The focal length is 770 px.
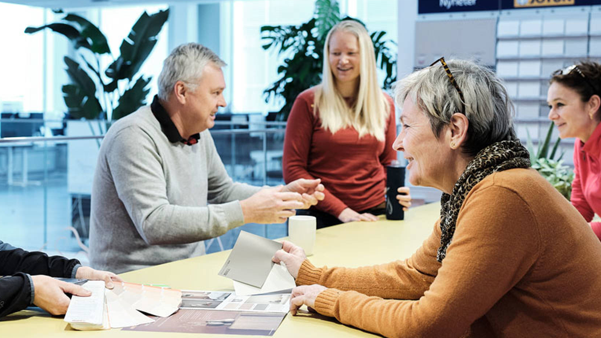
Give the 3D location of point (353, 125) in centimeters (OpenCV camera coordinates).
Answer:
(24, -19, 347)

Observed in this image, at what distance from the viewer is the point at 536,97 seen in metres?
5.52

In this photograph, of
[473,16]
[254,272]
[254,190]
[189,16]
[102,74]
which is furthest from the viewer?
[189,16]

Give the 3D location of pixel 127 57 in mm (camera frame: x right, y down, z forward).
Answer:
(-1553, -1002, 6836)

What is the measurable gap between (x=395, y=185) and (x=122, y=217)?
1.20m

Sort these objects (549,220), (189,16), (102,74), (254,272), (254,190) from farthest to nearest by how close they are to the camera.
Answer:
(189,16), (102,74), (254,190), (254,272), (549,220)

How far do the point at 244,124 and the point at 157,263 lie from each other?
4.65 metres

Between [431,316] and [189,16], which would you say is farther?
[189,16]

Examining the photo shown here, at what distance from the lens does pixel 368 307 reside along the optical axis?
1678 mm

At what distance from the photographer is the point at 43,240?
5.57 meters

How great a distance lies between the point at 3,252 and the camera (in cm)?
196

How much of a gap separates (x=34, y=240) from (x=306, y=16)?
8925mm

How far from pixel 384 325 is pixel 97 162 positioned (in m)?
1.28

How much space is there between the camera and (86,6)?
40.0ft

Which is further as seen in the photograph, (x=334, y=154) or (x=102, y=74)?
(x=102, y=74)

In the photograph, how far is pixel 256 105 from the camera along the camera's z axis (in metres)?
14.3

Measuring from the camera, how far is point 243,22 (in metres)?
14.3

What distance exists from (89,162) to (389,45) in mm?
5206

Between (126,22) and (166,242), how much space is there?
11.3 m

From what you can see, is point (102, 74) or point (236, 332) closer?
point (236, 332)

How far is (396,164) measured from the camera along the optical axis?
3130 millimetres

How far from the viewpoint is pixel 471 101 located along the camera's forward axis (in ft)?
5.47

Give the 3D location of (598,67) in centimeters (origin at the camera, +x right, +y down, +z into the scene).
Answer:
(121, -41, 317)
